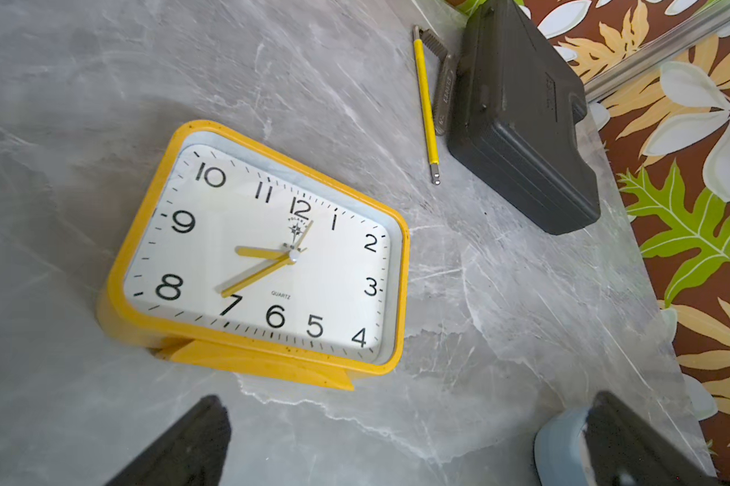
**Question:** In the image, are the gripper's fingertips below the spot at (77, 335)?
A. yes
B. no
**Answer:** A

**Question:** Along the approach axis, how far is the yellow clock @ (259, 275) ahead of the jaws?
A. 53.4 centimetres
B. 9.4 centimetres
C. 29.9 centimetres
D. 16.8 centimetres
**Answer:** B

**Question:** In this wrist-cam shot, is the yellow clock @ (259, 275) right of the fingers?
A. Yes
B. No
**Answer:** B

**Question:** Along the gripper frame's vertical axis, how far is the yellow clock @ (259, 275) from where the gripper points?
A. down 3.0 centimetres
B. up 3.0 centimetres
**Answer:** A

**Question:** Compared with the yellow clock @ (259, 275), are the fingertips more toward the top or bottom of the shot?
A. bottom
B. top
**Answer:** A

